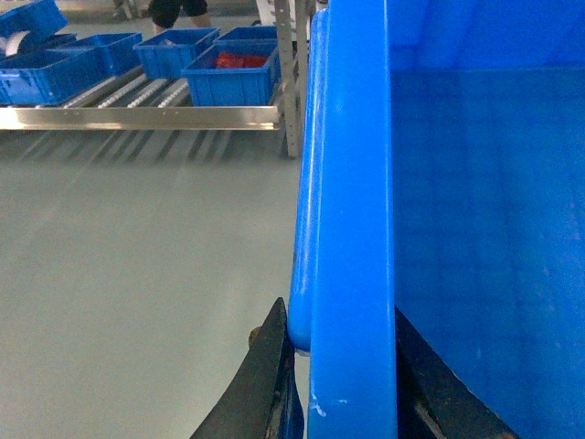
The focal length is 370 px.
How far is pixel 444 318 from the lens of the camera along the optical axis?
0.707 ft

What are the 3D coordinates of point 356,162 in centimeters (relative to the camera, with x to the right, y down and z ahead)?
(1.1, -1.3, 7.5)

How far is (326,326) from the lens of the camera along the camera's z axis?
66mm

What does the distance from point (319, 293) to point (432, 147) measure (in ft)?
0.71

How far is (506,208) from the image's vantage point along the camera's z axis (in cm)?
23.3

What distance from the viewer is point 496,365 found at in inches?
8.08

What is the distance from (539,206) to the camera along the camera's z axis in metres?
0.23

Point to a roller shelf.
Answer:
(138, 118)

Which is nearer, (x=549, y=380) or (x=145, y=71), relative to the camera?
(x=549, y=380)

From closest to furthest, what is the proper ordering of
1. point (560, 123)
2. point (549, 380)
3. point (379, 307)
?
point (379, 307), point (549, 380), point (560, 123)

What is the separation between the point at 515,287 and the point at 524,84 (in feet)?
0.48

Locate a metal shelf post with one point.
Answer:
(291, 82)

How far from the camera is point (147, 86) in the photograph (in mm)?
1968

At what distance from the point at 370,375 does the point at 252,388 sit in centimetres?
2.2

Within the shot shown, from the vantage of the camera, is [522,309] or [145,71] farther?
[145,71]

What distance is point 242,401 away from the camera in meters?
0.07

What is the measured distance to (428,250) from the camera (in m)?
0.23

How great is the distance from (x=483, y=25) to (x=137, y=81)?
6.790 feet

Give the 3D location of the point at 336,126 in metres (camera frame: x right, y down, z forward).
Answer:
(0.008, -0.021, 0.078)
